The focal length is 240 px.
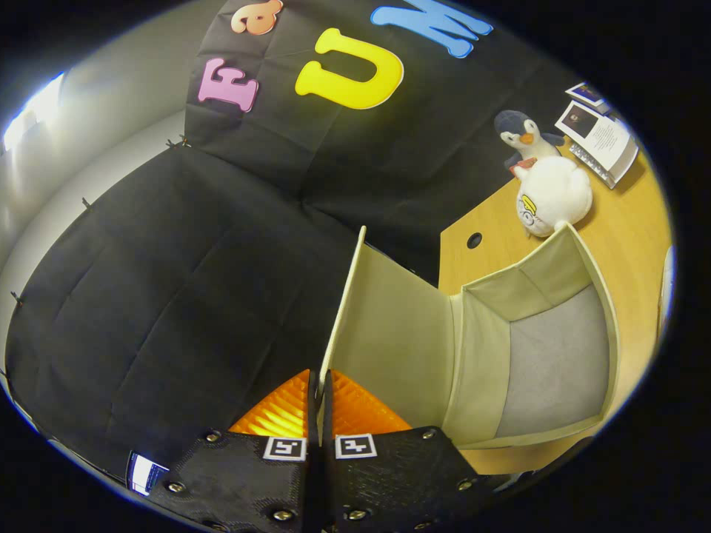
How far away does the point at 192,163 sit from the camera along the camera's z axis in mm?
818

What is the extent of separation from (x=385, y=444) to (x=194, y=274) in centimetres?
79.3

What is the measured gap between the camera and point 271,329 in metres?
0.71

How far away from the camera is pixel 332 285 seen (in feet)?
2.93

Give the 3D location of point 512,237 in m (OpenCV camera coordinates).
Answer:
(0.402, -0.087, 0.519)

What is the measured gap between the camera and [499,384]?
26.7 cm

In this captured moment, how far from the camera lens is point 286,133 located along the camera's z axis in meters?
0.75

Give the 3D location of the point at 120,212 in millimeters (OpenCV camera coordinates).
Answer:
(-871, -259, 571)

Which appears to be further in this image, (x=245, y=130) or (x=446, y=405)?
(x=245, y=130)

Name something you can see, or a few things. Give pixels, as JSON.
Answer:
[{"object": "thin lid", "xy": [390, 340]}, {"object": "storage box", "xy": [553, 363]}, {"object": "worktop", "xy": [635, 222]}]

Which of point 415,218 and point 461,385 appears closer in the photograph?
point 461,385

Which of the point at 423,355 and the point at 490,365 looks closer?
the point at 423,355

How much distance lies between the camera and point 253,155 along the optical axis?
0.86m

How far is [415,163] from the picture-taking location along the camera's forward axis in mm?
736

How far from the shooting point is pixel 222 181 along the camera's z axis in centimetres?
84.9

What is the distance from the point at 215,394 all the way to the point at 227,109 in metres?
1.19

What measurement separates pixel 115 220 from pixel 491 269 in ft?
4.08

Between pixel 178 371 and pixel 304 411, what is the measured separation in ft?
2.24
